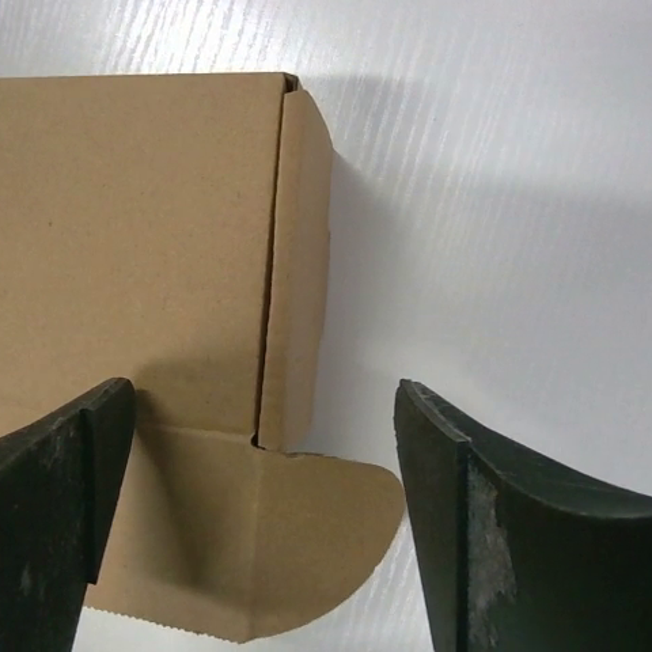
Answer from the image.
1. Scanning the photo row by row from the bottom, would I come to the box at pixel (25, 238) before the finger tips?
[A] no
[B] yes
[A]
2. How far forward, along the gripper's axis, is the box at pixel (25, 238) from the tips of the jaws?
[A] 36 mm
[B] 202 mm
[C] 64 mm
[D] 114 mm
[A]
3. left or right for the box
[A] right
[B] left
[B]
